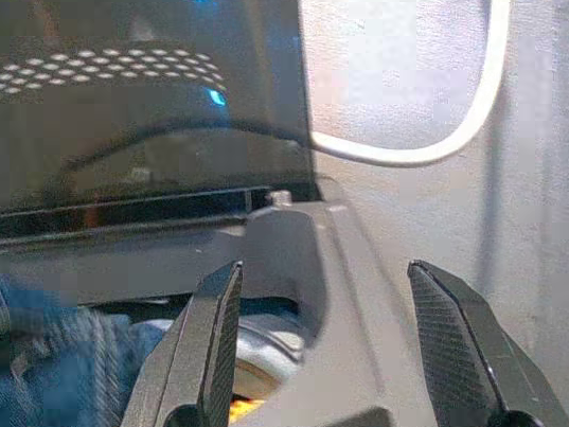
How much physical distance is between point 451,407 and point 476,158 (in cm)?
58.4

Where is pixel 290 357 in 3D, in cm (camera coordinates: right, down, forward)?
(0.6, 13.9, 41.0)

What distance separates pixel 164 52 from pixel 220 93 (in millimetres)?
62

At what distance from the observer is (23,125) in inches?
16.12

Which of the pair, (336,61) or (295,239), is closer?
(295,239)

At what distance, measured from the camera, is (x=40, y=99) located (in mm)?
403

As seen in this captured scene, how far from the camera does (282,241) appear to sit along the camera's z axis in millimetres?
380

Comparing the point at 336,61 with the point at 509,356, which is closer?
the point at 509,356

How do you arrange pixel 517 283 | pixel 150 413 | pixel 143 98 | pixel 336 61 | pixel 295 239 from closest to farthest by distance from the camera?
pixel 150 413 → pixel 295 239 → pixel 143 98 → pixel 336 61 → pixel 517 283

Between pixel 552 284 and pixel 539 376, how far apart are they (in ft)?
2.098

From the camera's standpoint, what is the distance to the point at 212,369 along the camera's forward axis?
7.5 centimetres

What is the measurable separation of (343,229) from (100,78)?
0.894ft

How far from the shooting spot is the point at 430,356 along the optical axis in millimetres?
99

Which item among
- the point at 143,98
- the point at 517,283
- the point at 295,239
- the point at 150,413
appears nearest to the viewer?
the point at 150,413

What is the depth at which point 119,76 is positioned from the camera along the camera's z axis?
398 mm

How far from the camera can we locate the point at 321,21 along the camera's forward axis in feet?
1.835

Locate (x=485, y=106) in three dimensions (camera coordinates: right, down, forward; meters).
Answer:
(0.215, -0.115, 0.457)

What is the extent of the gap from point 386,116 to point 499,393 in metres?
0.555

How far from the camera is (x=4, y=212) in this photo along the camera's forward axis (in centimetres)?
42.5

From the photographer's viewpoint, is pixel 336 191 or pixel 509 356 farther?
pixel 336 191

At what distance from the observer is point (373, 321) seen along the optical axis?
196mm

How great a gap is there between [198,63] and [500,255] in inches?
20.24

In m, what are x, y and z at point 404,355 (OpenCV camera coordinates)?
(0.049, 0.058, 0.176)
